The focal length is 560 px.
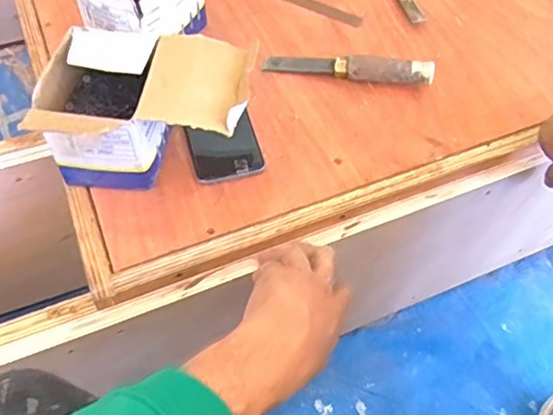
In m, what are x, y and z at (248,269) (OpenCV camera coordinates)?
(-0.027, 0.061, 0.549)

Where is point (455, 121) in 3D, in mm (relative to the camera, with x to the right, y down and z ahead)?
(209, -100, 643)

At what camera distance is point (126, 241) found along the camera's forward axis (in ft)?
1.803

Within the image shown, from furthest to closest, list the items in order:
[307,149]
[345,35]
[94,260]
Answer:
1. [345,35]
2. [307,149]
3. [94,260]

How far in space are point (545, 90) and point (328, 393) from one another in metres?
0.493

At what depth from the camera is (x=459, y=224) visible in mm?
708

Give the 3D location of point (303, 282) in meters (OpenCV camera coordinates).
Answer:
(0.022, 0.061, 0.458)

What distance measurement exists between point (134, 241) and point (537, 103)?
48.6 centimetres

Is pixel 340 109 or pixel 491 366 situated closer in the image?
pixel 340 109

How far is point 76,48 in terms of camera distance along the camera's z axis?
541mm

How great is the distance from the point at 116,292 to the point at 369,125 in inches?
12.86

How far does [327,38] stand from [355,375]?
1.542ft

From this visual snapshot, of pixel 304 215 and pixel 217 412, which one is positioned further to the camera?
pixel 304 215

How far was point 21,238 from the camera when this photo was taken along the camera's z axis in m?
0.733

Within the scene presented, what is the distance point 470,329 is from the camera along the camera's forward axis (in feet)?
2.723

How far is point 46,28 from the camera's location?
28.29 inches

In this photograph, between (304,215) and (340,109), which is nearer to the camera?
(304,215)

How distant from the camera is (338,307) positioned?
1.580 feet

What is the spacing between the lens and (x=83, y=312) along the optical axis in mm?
528

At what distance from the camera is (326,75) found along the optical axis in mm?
671

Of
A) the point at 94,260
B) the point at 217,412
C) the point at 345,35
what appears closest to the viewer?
the point at 217,412

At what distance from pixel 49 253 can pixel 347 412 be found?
1.518 ft

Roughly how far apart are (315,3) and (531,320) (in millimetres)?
568
